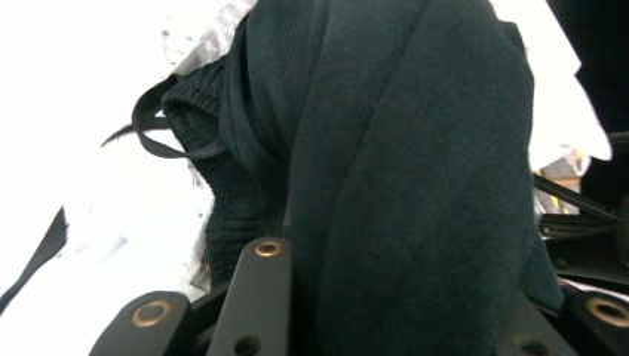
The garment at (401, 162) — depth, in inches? approximately 2.5 inches
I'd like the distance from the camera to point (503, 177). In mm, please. approximately 59 millimetres
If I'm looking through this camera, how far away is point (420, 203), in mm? approximately 61 millimetres
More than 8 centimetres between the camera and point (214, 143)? yep
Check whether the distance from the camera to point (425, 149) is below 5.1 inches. yep
